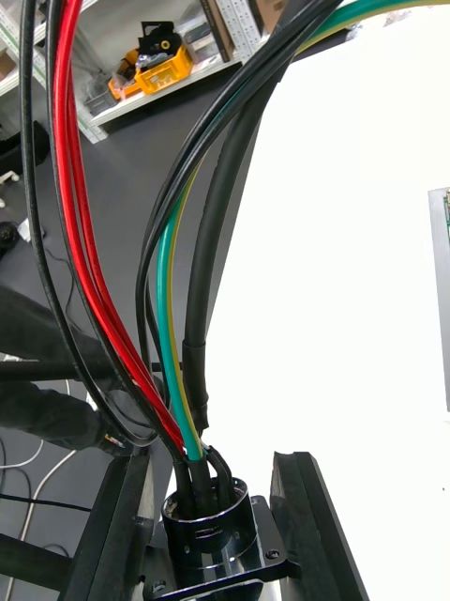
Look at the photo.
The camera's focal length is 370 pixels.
> Pixel <427, 517> or pixel <421, 321>, which one's closer?
Pixel <427, 517>.
> Pixel <52, 511> or pixel <226, 502>, which one's closer?
Pixel <226, 502>.
> Pixel <351, 284> or pixel <299, 558>, which one's closer?
Pixel <299, 558>.
> How far off is pixel <293, 280> from whoever took this picture in cm?
48.1 centimetres.
